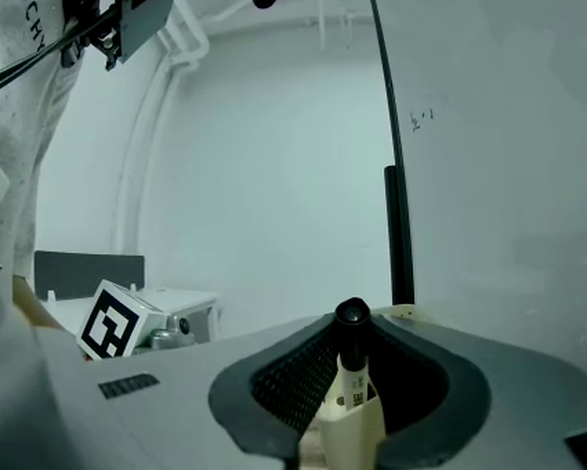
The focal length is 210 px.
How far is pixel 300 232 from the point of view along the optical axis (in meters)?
1.575

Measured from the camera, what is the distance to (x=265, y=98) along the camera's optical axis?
1.658 m

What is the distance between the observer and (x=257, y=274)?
1.644 m

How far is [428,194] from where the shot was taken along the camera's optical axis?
158mm

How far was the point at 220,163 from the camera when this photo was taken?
1.723 meters

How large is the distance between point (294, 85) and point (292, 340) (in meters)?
2.041

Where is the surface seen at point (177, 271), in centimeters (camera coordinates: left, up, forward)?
(100.3, -32.4, 179.6)

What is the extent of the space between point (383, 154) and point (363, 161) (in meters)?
0.170

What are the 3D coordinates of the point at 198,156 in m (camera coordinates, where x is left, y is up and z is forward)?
(0.865, 0.658, 1.775)

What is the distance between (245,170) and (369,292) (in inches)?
53.42

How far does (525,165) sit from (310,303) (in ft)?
5.264

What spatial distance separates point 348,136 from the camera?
4.929 feet

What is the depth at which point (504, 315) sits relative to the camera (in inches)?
3.03

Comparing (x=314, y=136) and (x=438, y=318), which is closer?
(x=438, y=318)

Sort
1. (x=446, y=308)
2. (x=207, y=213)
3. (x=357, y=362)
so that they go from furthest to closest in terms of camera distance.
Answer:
1. (x=207, y=213)
2. (x=446, y=308)
3. (x=357, y=362)

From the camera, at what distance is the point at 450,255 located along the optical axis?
0.432 feet

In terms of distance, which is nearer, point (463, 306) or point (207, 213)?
point (463, 306)
